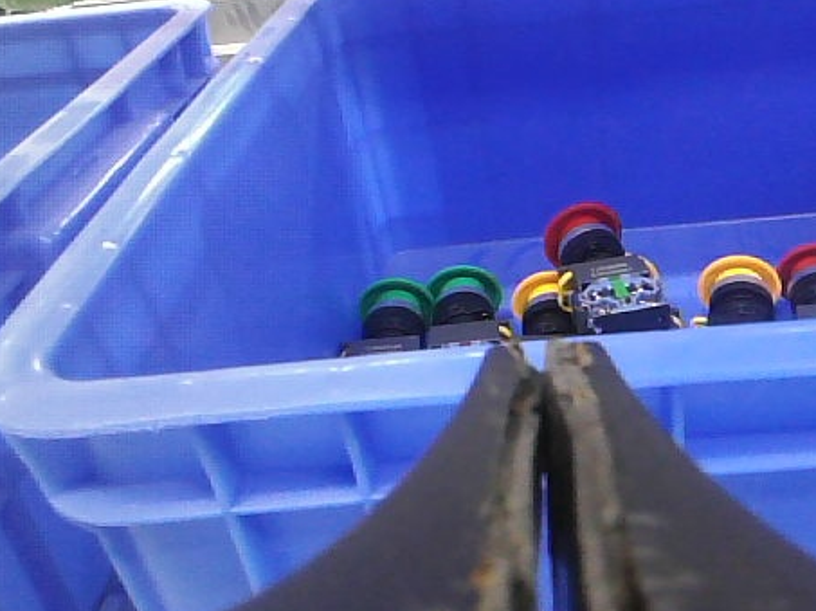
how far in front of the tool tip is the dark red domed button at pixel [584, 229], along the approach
27.3 centimetres
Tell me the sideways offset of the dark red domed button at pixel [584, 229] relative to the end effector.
right: 2.4 centimetres
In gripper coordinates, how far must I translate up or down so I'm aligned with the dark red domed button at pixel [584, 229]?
down: 7.9 centimetres
